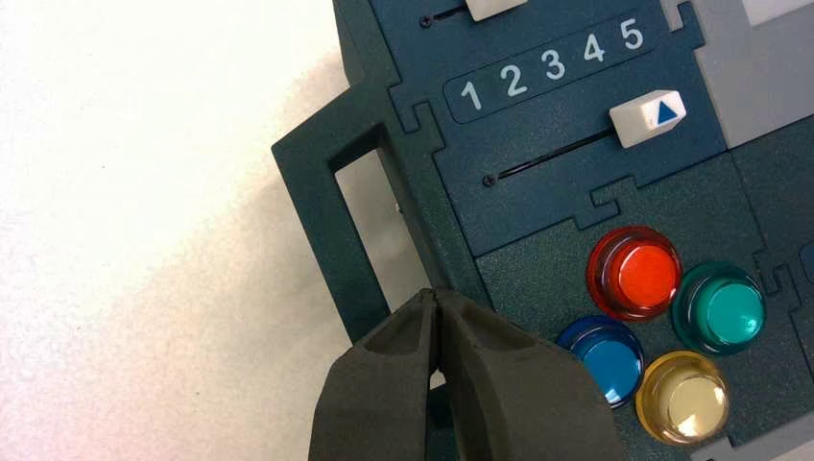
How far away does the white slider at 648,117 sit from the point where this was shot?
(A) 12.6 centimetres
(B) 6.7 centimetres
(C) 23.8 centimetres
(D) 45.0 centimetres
(A) 12.6 centimetres

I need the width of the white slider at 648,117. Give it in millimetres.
13 millimetres

